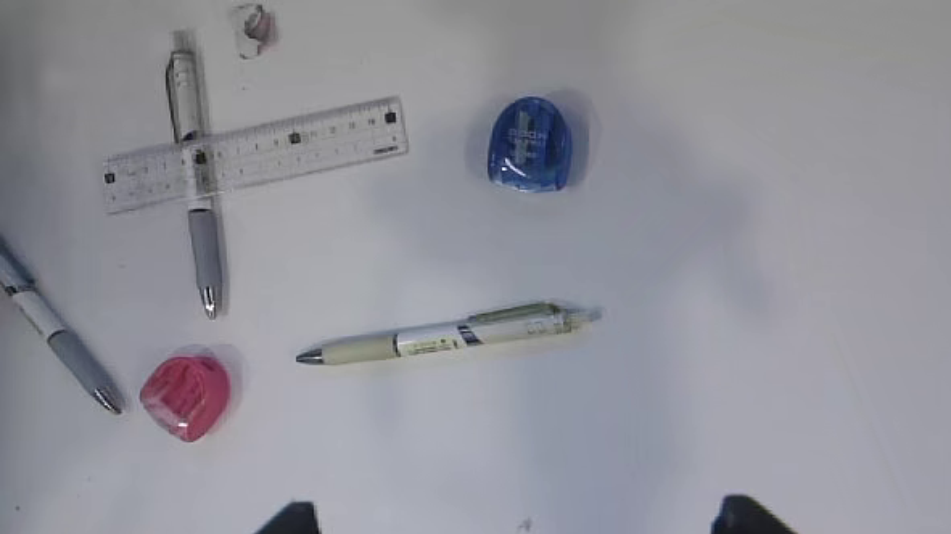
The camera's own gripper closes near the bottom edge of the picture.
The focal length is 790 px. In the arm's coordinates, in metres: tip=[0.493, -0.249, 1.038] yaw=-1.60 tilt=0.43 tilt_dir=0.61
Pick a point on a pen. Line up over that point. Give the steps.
Pen: pixel (535, 320)
Where the gripper would land: (640, 365)
Offset right in the picture ≈ -0.048 m
Offset up in the picture ≈ 0.021 m
Picture right, in the arm's axes = (cos(yaw), sin(yaw)) = (cos(-1.60), sin(-1.60)) = (-0.029, -1.000)
Picture up, in the arm's axes = (-sin(yaw), cos(yaw)) = (1.000, -0.029)
Move = offset right × picture right + offset up × picture up = -0.048 × (-0.029, -1.000) + 0.021 × (1.000, -0.029) = (0.022, 0.047) m
New position = tip + move = (0.493, -0.249) + (0.022, 0.047) = (0.515, -0.202) m
Length of the move = √(0.022² + 0.047²) = 0.052 m
Lined up already (within 0.02 m)? 0.052 ≥ 0.02, so no
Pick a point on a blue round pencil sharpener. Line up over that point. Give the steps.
Blue round pencil sharpener: pixel (531, 140)
Where the gripper would land: (640, 365)
Offset right in the picture ≈ -0.048 m
Offset up in the picture ≈ 0.102 m
Picture right, in the arm's axes = (cos(yaw), sin(yaw)) = (cos(-1.60), sin(-1.60)) = (-0.029, -1.000)
Picture up, in the arm's axes = (-sin(yaw), cos(yaw)) = (1.000, -0.029)
Move = offset right × picture right + offset up × picture up = -0.048 × (-0.029, -1.000) + 0.102 × (1.000, -0.029) = (0.103, 0.045) m
New position = tip + move = (0.493, -0.249) + (0.103, 0.045) = (0.596, -0.204) m
Length of the move = √(0.103² + 0.045²) = 0.112 m
Lined up already (within 0.02 m)? 0.112 ≥ 0.02, so no
